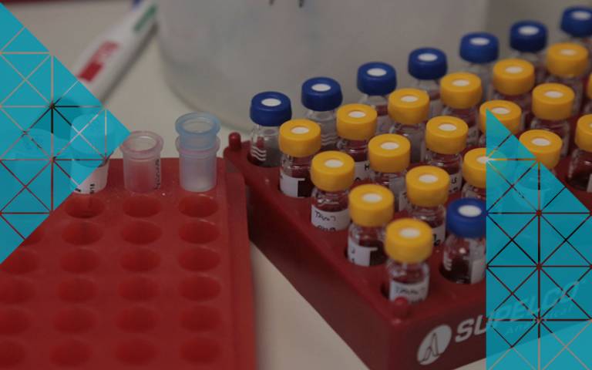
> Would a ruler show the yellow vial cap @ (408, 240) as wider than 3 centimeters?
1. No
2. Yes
1.
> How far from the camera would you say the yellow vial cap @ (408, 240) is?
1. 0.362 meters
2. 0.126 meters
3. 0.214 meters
1.
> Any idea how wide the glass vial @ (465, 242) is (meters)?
0.010 meters
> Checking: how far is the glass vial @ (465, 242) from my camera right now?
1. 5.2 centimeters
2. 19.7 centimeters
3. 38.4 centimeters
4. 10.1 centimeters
3.
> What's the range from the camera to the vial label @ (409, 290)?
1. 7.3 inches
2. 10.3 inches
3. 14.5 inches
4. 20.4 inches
3.
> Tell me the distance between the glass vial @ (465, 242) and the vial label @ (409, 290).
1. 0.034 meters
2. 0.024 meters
2.
